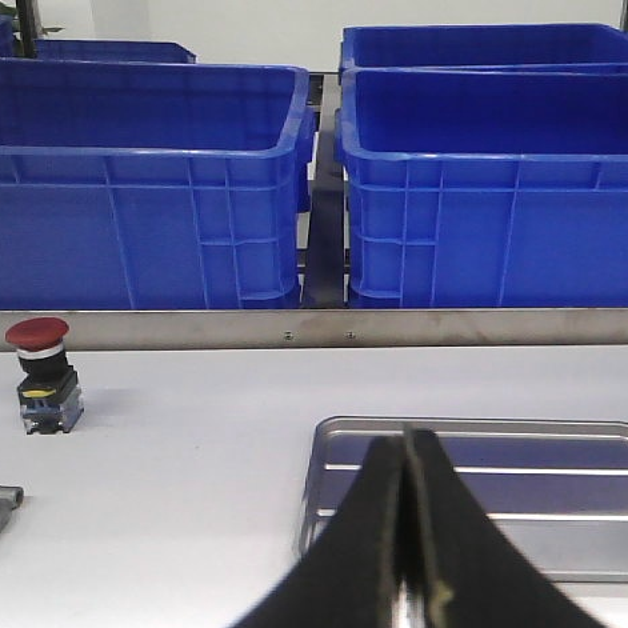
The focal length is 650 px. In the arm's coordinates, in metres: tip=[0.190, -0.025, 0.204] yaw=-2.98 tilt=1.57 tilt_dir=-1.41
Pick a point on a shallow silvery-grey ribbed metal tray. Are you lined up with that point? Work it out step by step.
Shallow silvery-grey ribbed metal tray: at (587, 496)
Going straight down, the gripper lands: below the image
Offset right in the image ≈ 0.123 m
Offset up in the image ≈ 0.250 m
Image right, in the arm's axes = (cos(yaw), sin(yaw)) = (cos(-2.98), sin(-2.98)) = (-0.987, -0.161)
Image up, in the arm's axes = (-sin(yaw), cos(yaw)) = (0.161, -0.987)
Move = offset right · image right + offset up · image up = 0.123 · (-0.987, -0.161) + 0.250 · (0.161, -0.987) = (-0.081, -0.267) m
Target = tip + move = (0.190, -0.025) + (-0.081, -0.267) = (0.109, -0.292) m
Length of the move = √((-0.081)² + (-0.267)²) = 0.279 m
Lined up (within 0.02 m)? 0.279 ≥ 0.02, so no
